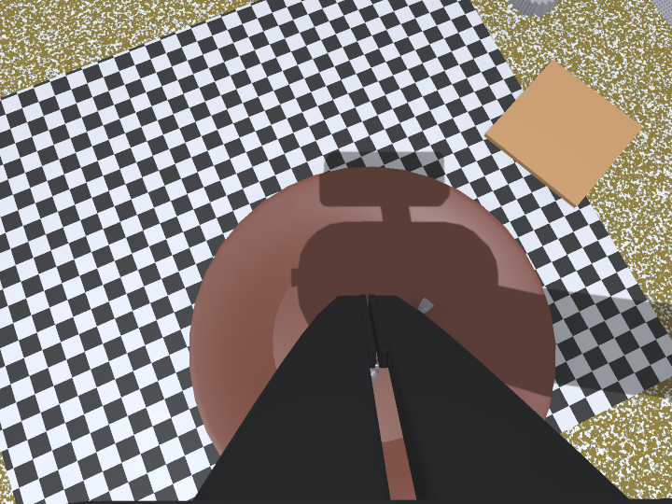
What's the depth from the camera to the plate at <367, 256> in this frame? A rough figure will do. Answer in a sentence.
Its depth is about 26 cm.
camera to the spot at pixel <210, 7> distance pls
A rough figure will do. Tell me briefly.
31 cm, roughly.
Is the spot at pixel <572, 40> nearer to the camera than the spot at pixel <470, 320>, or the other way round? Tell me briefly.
Looks like the spot at pixel <470, 320>.
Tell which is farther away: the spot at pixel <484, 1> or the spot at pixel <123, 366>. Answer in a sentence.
The spot at pixel <484, 1> is farther.
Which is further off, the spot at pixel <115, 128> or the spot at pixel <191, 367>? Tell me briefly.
The spot at pixel <115, 128>, by depth.
